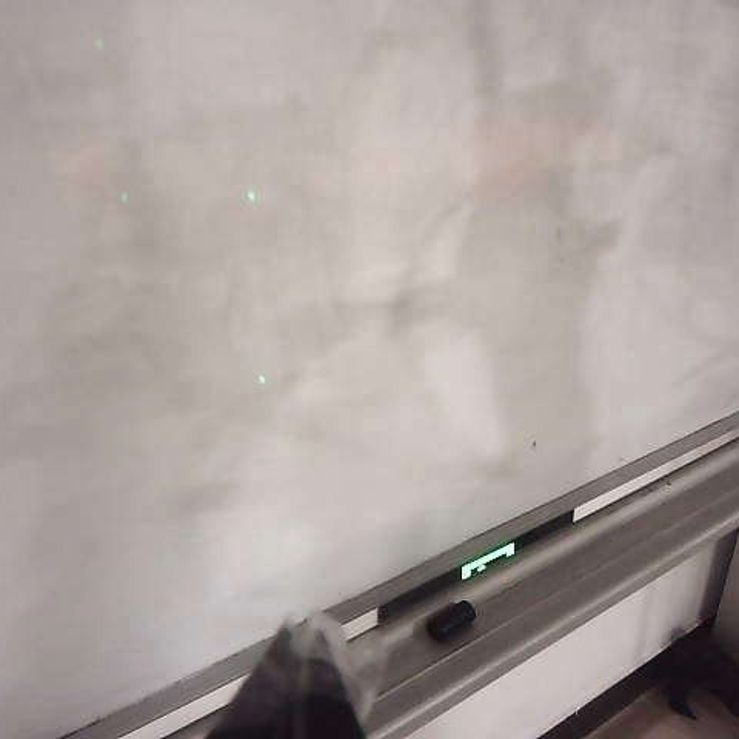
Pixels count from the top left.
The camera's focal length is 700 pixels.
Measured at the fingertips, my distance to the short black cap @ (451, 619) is 399 millimetres.
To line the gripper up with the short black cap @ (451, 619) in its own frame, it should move 65 millimetres right and 292 millimetres down.
